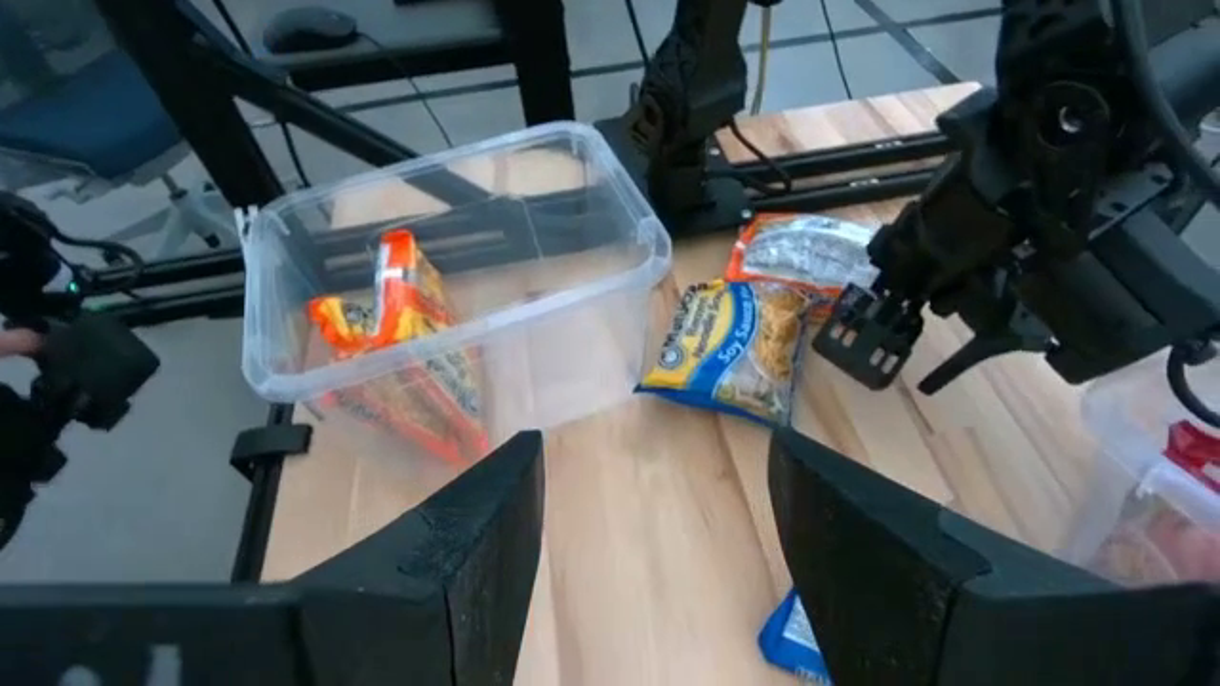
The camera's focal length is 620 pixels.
Looking at the picture, what's the actual width of the blue-and-yellow noodle packet at (731, 349)? Roughly is fine.
Answer: 4 inches
I need to know which of the blue packet at (786, 637) and the blue-and-yellow noodle packet at (731, 349) is farther from the camera.
Answer: the blue-and-yellow noodle packet
